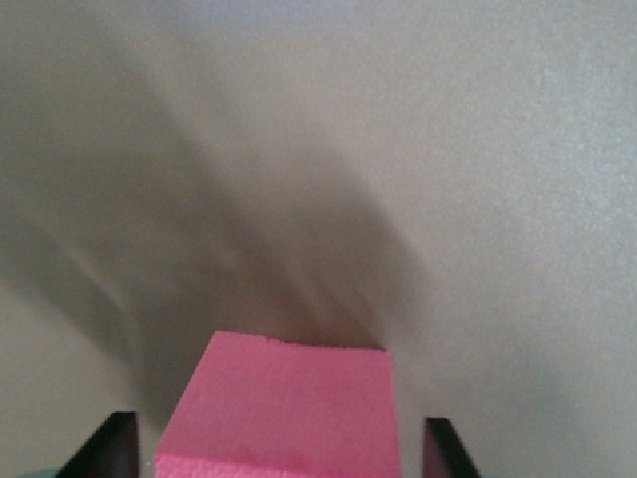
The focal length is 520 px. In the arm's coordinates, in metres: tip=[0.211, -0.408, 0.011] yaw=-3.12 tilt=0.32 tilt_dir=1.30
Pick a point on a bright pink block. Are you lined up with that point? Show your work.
Bright pink block: pixel (278, 450)
Going straight down, the gripper lands at: (281, 445)
Gap right in the picture ≈ 0.005 m
Gap up in the picture ≈ 0.026 m
Picture right, in the arm's axes = (cos(yaw), sin(yaw)) = (cos(-3.12), sin(-3.12)) = (-1.000, -0.022)
Picture up, in the arm's axes = (-sin(yaw), cos(yaw)) = (0.022, -1.000)
Move = gap right · picture right + gap up · picture up = 0.005 · (-1.000, -0.022) + 0.026 · (0.022, -1.000) = (-0.004, -0.026) m
Goal = tip + move = (0.211, -0.408) + (-0.004, -0.026) = (0.207, -0.434) m
Distance to move = √((-0.004)² + (-0.026)²) = 0.026 m
Lined up (within 0.02 m)? 0.026 ≥ 0.02, so no
